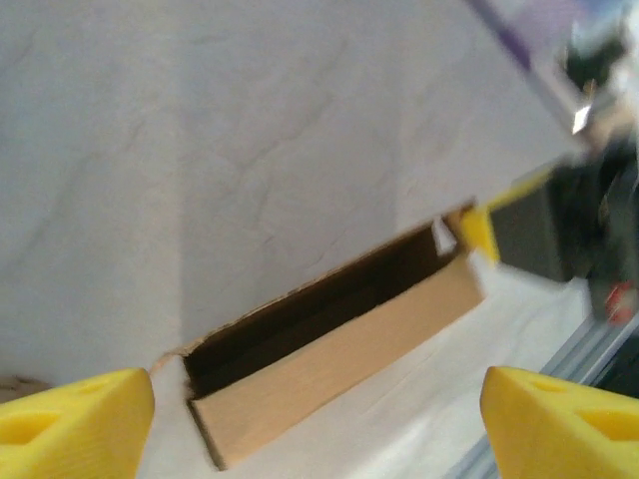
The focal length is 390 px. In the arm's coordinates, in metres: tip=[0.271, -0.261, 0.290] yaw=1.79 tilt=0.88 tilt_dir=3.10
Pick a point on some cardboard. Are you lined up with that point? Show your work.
Cardboard: pixel (267, 369)
Where the gripper would land if lowered straight down: (244, 395)
Gap right in the image ≈ 0.010 m
Gap up in the image ≈ 0.013 m
Image right, in the arm's axes = (cos(yaw), sin(yaw)) = (cos(1.79), sin(1.79)) = (-0.217, 0.976)
Image up, in the arm's axes = (-sin(yaw), cos(yaw)) = (-0.976, -0.217)
Move = gap right * image right + gap up * image up = 0.010 * (-0.217, 0.976) + 0.013 * (-0.976, -0.217) = (-0.015, 0.007) m
Target = tip + move = (0.271, -0.261) + (-0.015, 0.007) = (0.256, -0.254) m
Length of the move = sqrt((-0.015)^2 + 0.007^2) = 0.017 m
Lined up (within 0.02 m)? 0.017 < 0.02, so yes
